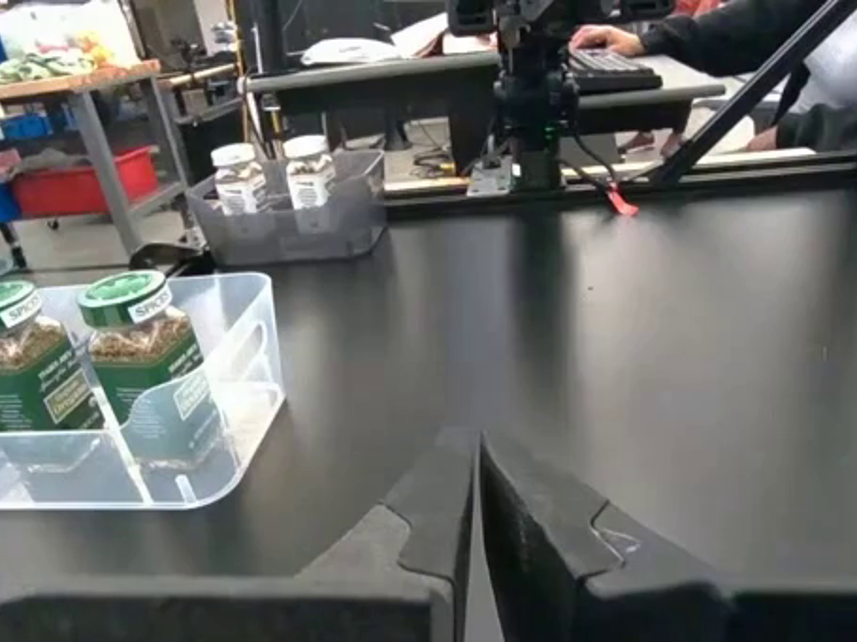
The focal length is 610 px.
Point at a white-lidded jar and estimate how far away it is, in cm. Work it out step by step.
Location: (307, 149)
Edge pixels: (286, 174), (335, 169)
Size in the image = sqrt((335 - 286)**2 + (174 - 169)**2) = 49 px
Actual size ~ 5.2 cm
Depth = focal length * actual size / size in the image = 610 * 5.2 / 49 = 64.7 cm
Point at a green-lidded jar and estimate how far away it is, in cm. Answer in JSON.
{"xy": [19, 366], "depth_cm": 32.7}
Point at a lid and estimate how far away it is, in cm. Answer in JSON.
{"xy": [2, 304], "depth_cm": 31.8}
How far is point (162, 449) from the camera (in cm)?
30.2
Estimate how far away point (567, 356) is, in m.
0.415
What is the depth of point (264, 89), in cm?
107.3
